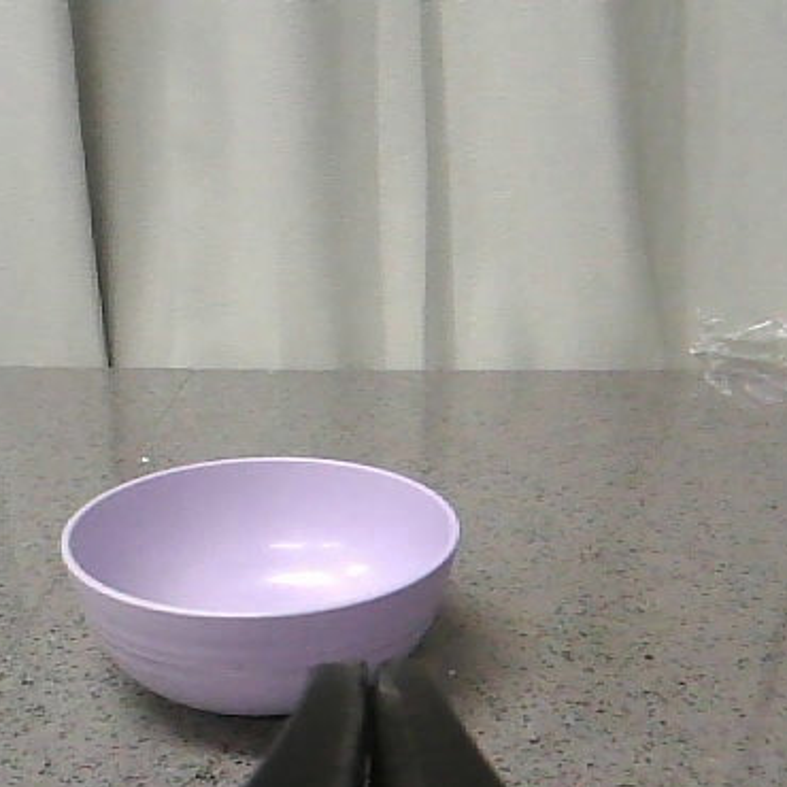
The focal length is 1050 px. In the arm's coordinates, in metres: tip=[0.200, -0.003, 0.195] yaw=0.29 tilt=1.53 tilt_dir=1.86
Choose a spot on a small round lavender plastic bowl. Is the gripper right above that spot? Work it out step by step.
Small round lavender plastic bowl: at (230, 575)
Where the gripper would land: below the picture
Error right in the picture ≈ -0.050 m
Error up in the picture ≈ 0.260 m
Picture right, in the arm's axes = (cos(yaw), sin(yaw)) = (cos(0.29), sin(0.29)) = (0.958, 0.286)
Picture up, in the arm's axes = (-sin(yaw), cos(yaw)) = (-0.286, 0.958)
Move = error right × picture right + error up × picture up = -0.050 × (0.958, 0.286) + 0.260 × (-0.286, 0.958) = (-0.122, 0.235) m
Target = tip + move = (0.200, -0.003) + (-0.122, 0.235) = (0.078, 0.232) m
Length of the move = √((-0.122)² + 0.235²) = 0.265 m
Lined up (within 0.02 m)? 0.265 ≥ 0.02, so no
